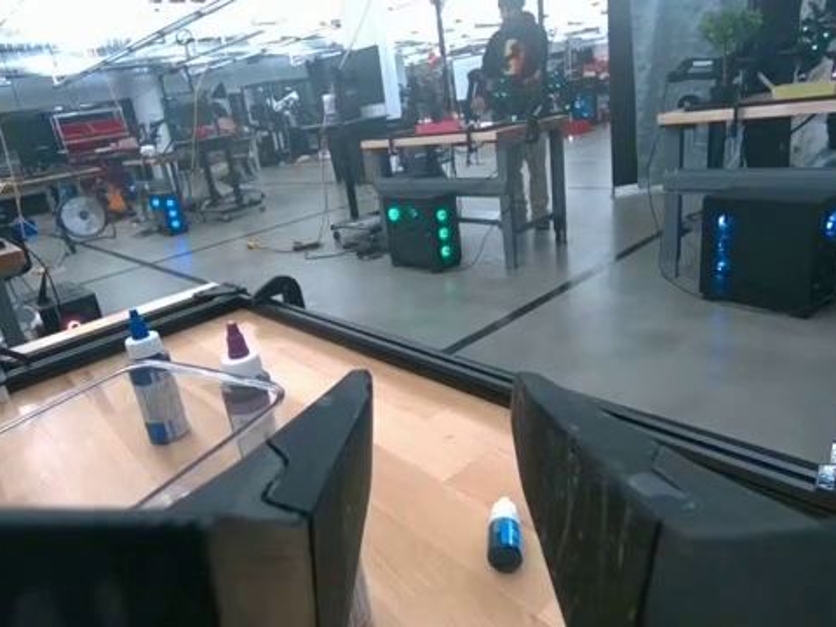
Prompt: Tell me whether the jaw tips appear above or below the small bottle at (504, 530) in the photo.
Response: Above.

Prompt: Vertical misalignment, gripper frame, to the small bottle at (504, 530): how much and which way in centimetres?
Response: Down by 16.8cm.

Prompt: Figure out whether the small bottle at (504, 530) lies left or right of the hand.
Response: Right.

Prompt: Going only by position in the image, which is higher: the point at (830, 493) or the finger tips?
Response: The finger tips.

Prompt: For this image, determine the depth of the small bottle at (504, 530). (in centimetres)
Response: 31.1cm.

